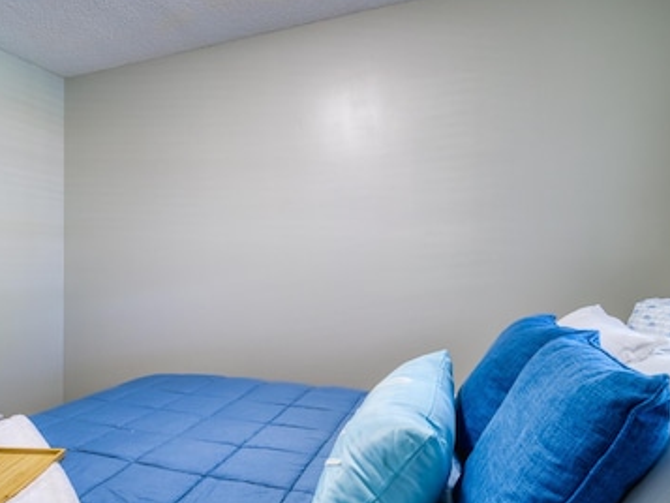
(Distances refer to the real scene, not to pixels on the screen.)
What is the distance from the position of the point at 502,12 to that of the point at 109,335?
309cm

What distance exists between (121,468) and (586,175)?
2322mm

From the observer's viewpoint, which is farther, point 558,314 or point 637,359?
point 558,314

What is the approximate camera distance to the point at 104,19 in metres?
2.37

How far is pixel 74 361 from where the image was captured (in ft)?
10.3

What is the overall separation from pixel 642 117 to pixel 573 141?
0.89ft

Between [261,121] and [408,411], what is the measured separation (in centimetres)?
215

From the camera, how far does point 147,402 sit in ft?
6.24

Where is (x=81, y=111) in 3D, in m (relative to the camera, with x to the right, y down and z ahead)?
(-1.91, -1.05, 3.09)

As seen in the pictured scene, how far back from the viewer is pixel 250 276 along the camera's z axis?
2826 mm

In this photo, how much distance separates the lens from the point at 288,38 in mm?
2743

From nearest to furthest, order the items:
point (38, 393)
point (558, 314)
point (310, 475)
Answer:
point (310, 475), point (558, 314), point (38, 393)

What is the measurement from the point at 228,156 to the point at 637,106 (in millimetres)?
2073

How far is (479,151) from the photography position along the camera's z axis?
2.51m

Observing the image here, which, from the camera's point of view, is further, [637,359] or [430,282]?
[430,282]

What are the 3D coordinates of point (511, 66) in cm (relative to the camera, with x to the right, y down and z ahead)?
(83, -93, 247)

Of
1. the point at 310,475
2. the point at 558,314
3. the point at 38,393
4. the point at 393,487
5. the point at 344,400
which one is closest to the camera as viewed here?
the point at 393,487

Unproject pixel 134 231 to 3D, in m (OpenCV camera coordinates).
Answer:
(-1.43, -0.14, 3.00)

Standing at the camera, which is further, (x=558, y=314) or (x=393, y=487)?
(x=558, y=314)

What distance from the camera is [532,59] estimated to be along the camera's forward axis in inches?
96.4

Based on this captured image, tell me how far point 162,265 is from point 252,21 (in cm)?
165

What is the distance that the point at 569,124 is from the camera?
2425mm

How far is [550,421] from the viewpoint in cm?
87
